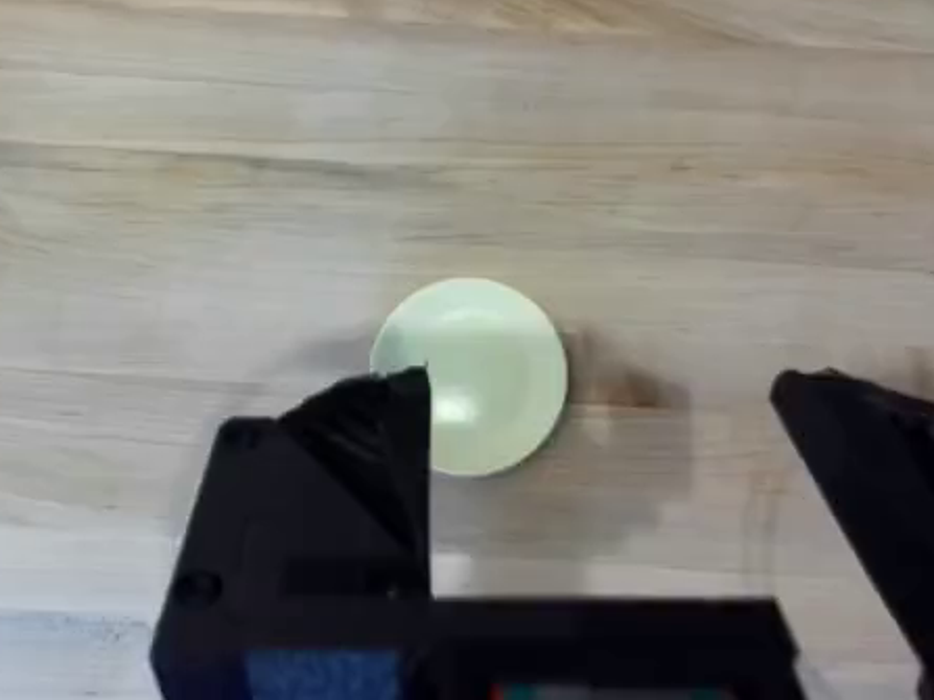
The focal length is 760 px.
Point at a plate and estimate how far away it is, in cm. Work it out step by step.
Pixel: (467, 327)
Opposite edges: (426, 287), (529, 455)
Span in the image = √((529 - 426)² + (455 - 287)²) = 197 px
Real span ≈ 11.5 cm
Distance from the camera = focal length · real span / span in the image = 760 · 11.5 / 197 = 44.4 cm
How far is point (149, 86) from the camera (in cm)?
46.8
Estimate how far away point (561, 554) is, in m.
0.439
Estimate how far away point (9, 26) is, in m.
0.472
